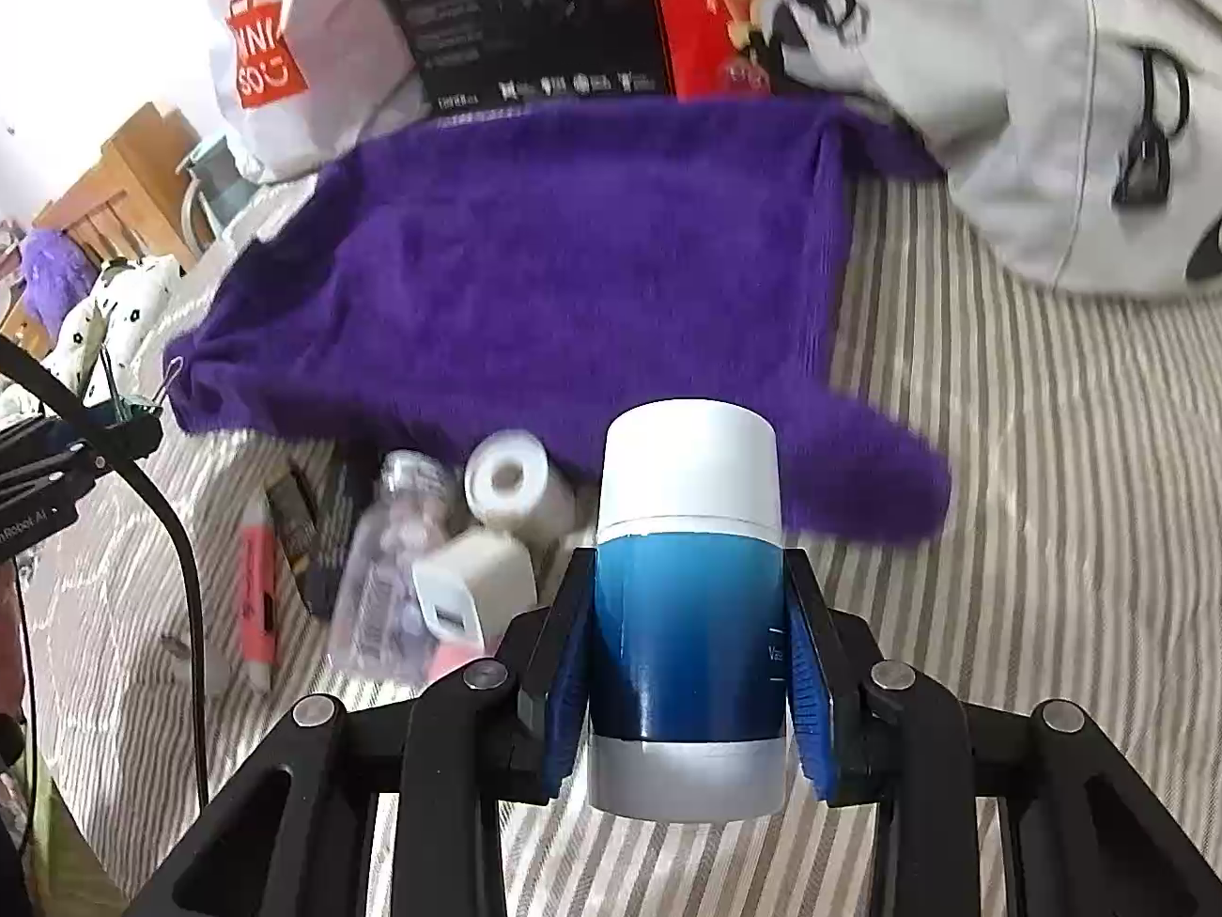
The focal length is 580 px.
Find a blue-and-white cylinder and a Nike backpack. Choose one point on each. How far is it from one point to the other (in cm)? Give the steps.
Blue-and-white cylinder: at (689, 615), depth ≈ 8.9 cm
Nike backpack: at (1144, 115), depth ≈ 13.9 cm
Gap in the image plane ≈ 21.7 cm
Depth gap = 13.9 - 8.9 = 5.0 cm
Straight-line distance = √(gap in the image plane² + depth gap²) = √(21.7² + 5.0²) = 22.3 cm
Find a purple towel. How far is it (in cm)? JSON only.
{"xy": [560, 268], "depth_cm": 26.4}
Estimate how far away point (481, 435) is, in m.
0.187
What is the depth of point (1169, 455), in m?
0.173
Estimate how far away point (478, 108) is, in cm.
39.0
